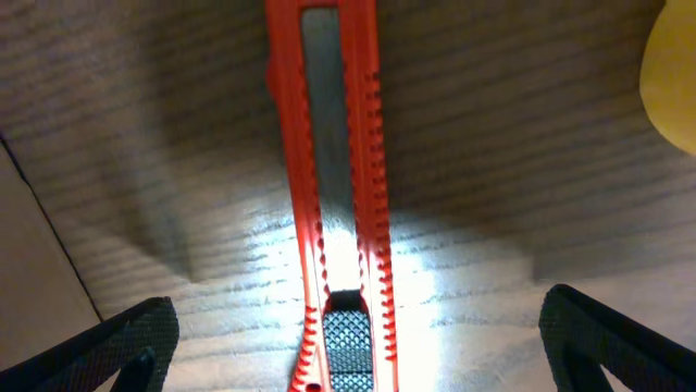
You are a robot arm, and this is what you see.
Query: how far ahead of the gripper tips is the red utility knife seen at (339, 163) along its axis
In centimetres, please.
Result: 1.6 centimetres more.
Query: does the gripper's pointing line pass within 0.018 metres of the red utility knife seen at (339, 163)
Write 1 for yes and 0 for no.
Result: 0
